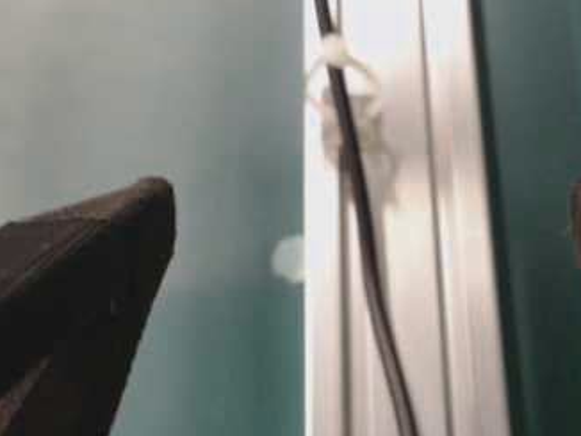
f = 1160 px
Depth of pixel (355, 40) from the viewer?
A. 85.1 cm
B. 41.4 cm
B. 41.4 cm
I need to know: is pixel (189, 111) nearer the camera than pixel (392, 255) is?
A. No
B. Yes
A. No
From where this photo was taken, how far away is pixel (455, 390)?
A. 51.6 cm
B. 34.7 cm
B. 34.7 cm
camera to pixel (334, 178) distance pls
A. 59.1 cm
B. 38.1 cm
B. 38.1 cm
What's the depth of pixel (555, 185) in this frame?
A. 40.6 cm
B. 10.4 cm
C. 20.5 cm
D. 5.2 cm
A. 40.6 cm
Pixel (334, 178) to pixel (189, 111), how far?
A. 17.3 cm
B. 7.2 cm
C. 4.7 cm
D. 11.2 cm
B. 7.2 cm
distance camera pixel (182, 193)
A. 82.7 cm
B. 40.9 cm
B. 40.9 cm
